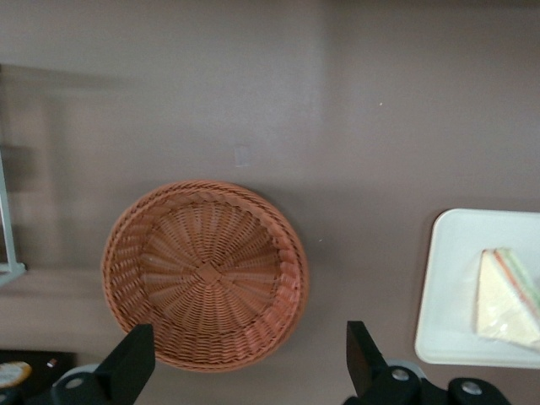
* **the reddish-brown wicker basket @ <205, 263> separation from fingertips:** 0.36 m.
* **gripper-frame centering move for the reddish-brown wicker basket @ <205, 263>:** Left by 0.09 m; down by 0.09 m.
